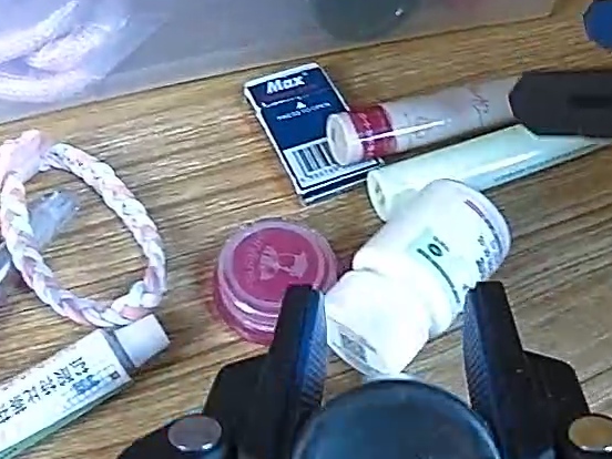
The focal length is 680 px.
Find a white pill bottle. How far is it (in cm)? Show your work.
Position in the image: (421, 266)
Edge pixels: (344, 359), (486, 197)
Span in the image = sqrt((486 - 344)^2 + (359 - 197)^2) = 215 px
Real span: about 5.3 cm
Distance from the camera = focal length * real span / span in the image = 680 * 5.3 / 215 = 16.8 cm
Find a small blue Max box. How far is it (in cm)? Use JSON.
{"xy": [303, 122], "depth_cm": 21.2}
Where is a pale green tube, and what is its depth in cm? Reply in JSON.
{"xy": [486, 162], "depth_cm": 20.1}
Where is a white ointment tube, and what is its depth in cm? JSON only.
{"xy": [26, 414], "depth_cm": 13.2}
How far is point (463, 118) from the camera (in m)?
0.211
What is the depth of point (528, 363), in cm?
9.5
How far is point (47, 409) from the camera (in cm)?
13.4
